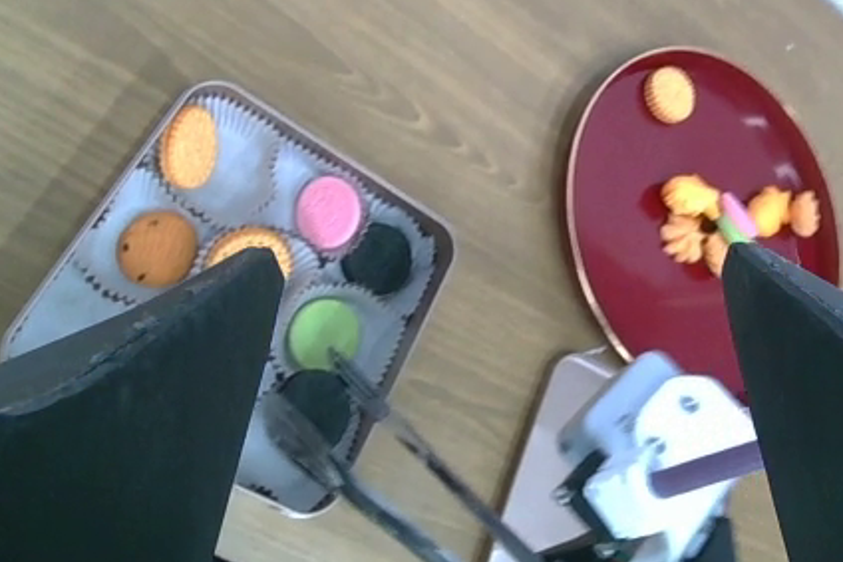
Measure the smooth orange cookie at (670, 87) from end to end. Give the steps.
Actual span ≈ 5.1 cm
Edges: (670, 66), (670, 124)
Span in the image = 124 - 66 = 58 px
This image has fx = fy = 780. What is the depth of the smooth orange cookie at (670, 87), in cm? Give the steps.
Distance from the camera = focal length × actual span / span in the image = 780 × 5.1 / 58 = 68.6 cm
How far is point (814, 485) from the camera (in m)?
0.11
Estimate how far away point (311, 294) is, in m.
0.46
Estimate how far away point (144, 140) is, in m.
0.45
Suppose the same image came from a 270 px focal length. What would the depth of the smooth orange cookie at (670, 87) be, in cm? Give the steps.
Distance from the camera = focal length × actual span / span in the image = 270 × 5.1 / 58 = 23.7 cm
